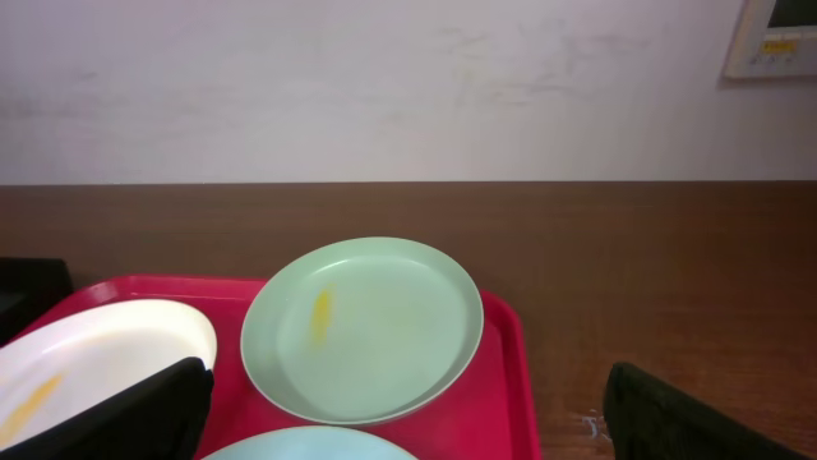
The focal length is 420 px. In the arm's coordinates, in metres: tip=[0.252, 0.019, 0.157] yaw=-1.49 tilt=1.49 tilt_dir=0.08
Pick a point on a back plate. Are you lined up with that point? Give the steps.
Back plate: pixel (361, 327)
Going straight down, the gripper lands: below the picture
Error right in the picture ~ -0.044 m
Error up in the picture ~ 0.194 m
Picture right, in the arm's axes = (cos(yaw), sin(yaw)) = (cos(-1.49), sin(-1.49)) = (0.081, -0.997)
Picture up, in the arm's axes = (-sin(yaw), cos(yaw)) = (0.997, 0.081)
Move = error right * picture right + error up * picture up = -0.044 * (0.081, -0.997) + 0.194 * (0.997, 0.081) = (0.190, 0.060) m
Target = tip + move = (0.252, 0.019) + (0.190, 0.060) = (0.442, 0.079) m
Length of the move = sqrt(0.190**2 + 0.060**2) = 0.199 m
Lined up (within 0.02 m)? 0.199 >= 0.02, so no
